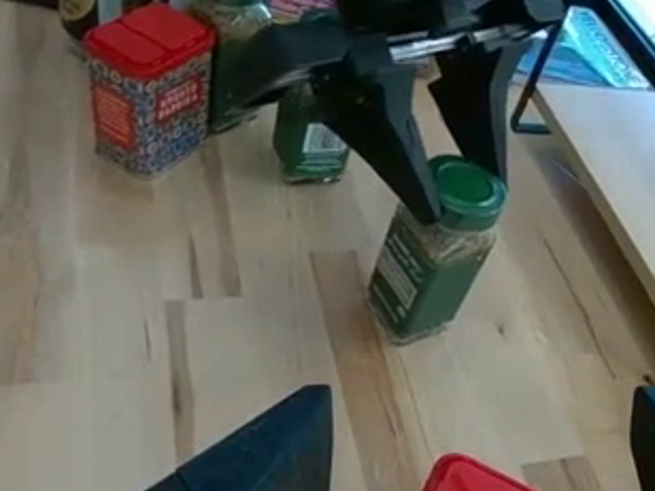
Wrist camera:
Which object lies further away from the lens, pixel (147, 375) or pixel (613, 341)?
Pixel (613, 341)
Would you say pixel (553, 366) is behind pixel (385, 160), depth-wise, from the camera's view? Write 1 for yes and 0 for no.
1
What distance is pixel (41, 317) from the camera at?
37.3 centimetres
